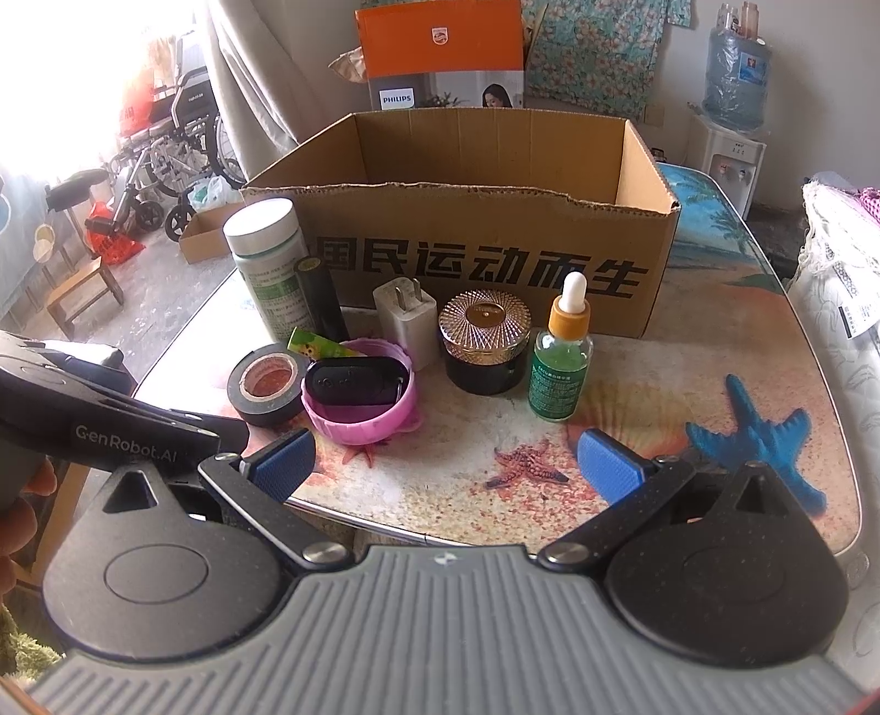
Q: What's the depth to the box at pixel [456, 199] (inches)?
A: 9.6 in.
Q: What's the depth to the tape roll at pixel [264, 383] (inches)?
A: 11.2 in.
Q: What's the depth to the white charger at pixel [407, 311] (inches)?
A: 10.3 in.
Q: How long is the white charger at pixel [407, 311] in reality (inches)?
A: 2.6 in.
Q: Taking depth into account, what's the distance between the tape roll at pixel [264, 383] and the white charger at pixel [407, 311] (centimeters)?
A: 12.4 cm.
